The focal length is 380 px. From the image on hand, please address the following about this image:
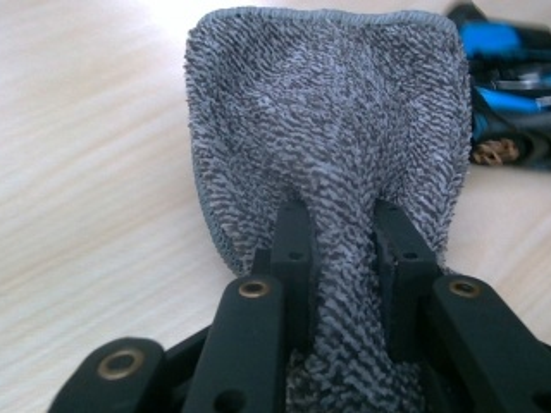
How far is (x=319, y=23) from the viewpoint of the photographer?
0.12m

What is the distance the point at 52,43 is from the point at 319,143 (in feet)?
0.62

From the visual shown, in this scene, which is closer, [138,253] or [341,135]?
[341,135]

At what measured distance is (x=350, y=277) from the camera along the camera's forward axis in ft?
0.27

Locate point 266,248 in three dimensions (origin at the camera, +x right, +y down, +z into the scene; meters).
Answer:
(-0.002, 0.011, 0.097)

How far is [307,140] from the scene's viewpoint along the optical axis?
96 mm

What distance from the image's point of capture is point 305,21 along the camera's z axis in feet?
0.39

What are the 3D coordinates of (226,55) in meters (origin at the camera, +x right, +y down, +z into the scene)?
(-0.014, -0.044, 0.110)

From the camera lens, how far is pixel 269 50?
0.373ft

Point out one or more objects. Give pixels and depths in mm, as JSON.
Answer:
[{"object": "grey terry cloth", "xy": [324, 121], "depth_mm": 98}, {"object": "pale wooden table", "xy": [47, 155], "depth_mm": 174}]

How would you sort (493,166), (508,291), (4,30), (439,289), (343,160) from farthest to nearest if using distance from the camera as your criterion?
1. (4,30)
2. (493,166)
3. (508,291)
4. (343,160)
5. (439,289)

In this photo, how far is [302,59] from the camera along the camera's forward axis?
11.2 cm

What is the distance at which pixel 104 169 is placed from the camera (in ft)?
0.55

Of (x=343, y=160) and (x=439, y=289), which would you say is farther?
(x=343, y=160)

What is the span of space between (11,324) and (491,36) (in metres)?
0.22

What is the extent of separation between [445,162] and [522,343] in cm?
5.6

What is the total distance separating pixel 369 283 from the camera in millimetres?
82

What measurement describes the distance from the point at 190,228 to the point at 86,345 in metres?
0.05
